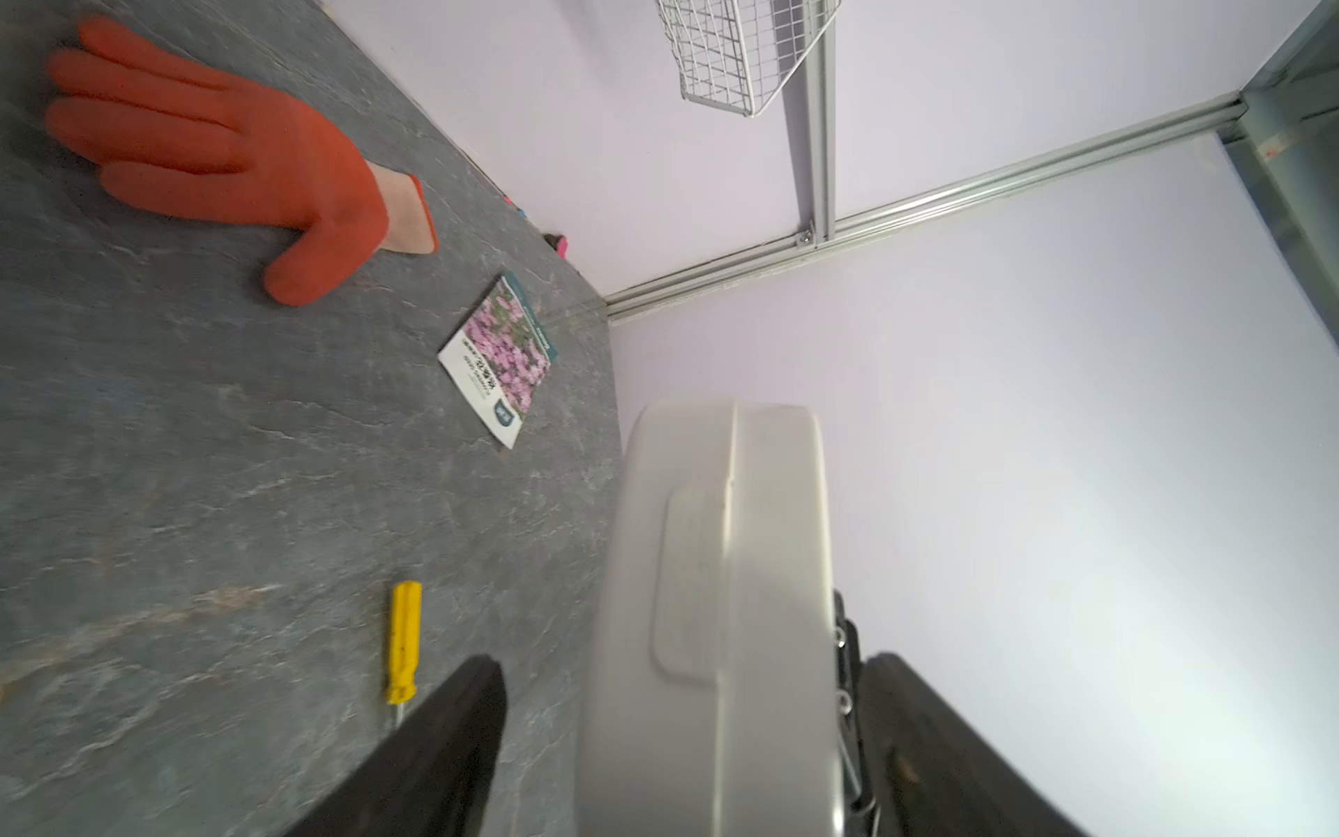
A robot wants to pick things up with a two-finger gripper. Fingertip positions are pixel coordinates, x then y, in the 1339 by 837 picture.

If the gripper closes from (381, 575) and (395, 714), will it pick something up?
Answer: Yes

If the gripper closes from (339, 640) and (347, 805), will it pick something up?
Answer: No

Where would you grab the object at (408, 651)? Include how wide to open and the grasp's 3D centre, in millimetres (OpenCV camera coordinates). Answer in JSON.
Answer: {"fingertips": [[383, 572], [404, 710]], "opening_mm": 85, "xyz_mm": [-185, 140, 309]}

